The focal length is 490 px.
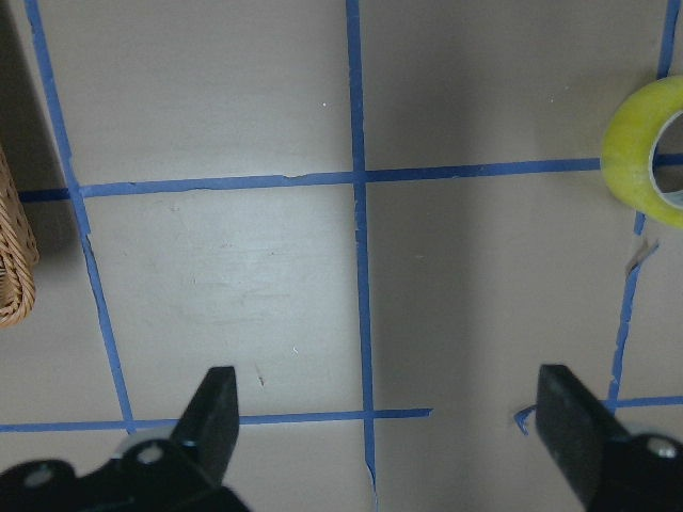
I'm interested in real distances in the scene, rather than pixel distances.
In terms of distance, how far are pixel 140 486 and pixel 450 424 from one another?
421 mm

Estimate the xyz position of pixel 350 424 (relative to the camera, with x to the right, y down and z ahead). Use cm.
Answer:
(0.4, 16.2, 47.3)

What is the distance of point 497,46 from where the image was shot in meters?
0.382

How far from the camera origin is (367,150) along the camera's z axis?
0.403m

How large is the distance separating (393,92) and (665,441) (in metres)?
0.337

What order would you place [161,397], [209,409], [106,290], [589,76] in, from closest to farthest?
[209,409] → [589,76] → [106,290] → [161,397]

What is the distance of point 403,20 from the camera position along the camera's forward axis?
14.83 inches

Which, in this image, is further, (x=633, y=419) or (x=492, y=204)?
(x=633, y=419)

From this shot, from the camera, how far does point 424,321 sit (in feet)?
1.453

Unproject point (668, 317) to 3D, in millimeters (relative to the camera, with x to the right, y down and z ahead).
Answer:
(289, 56, 441)

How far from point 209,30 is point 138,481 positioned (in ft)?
1.195

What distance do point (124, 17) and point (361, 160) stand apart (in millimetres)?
212

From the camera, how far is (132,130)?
1.310 ft

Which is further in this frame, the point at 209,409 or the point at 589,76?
the point at 589,76

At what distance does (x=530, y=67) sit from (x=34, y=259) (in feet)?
1.368

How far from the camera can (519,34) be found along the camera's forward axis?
0.379m

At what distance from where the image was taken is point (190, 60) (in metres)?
0.385

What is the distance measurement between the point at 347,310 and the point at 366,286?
29mm

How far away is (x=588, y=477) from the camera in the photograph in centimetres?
10.9

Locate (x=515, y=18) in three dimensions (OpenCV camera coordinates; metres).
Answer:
(0.130, -0.181, 0.376)

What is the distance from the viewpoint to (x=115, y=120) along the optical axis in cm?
39.7

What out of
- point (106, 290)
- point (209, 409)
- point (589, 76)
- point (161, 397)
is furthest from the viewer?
point (161, 397)

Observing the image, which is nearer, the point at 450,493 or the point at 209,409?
the point at 209,409
